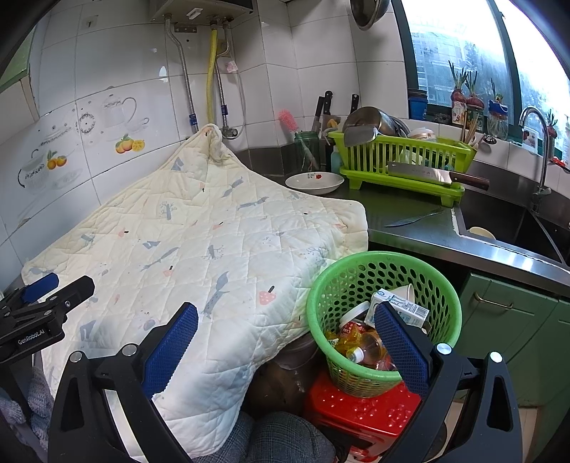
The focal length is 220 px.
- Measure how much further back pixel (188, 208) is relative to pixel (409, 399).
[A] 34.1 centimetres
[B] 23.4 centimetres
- B
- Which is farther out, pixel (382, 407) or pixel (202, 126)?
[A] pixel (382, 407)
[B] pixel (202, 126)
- B
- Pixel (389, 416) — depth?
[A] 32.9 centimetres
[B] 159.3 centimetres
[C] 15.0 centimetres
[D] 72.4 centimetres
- A
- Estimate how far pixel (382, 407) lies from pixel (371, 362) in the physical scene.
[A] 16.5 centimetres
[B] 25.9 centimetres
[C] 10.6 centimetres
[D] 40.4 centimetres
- A
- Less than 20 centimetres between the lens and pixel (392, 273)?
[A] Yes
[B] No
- B
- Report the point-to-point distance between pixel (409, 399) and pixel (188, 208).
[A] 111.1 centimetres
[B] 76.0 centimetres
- B
